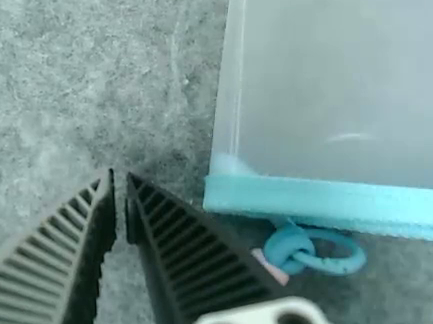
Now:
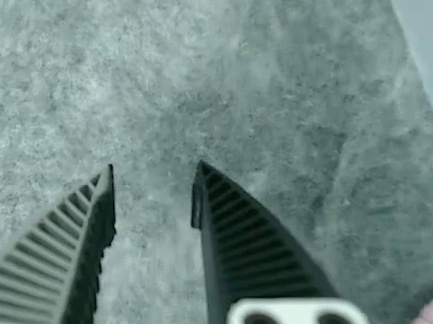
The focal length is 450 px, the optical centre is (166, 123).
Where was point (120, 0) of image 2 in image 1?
out of view
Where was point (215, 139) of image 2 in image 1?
[59, 58]
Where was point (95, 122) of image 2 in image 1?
out of view
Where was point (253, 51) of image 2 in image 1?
out of view
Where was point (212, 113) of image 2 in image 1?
[53, 35]
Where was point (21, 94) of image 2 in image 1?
out of view
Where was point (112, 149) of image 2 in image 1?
out of view
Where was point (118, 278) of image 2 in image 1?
out of view
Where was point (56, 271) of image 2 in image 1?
on the gripper
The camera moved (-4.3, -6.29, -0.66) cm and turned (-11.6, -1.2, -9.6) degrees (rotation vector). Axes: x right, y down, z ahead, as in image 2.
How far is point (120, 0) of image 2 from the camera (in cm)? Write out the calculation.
Match in image 1: out of view, so can't triangulate
Estimated depth ≈ 15.4 cm
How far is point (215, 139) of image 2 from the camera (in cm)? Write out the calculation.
Match in image 1: (59, 58)
Lens distortion: small
Corrected for the turn = (59, 58) rotated by (11.6, 1.2, 9.6) degrees = (84, -56)
Disparity in y = -56 − 139 = -195 px
Pixels from centre = -56 − 123 = -179 px
Depth = (focal length × move down − pixels from centre × move ahead) / disparity = (450 × (-6.29) − (-179) × (-0.66)) / (-195) = (-2830.5 − 118.14) / (-195) = -2948.64 / (-195) = 15.1 cm
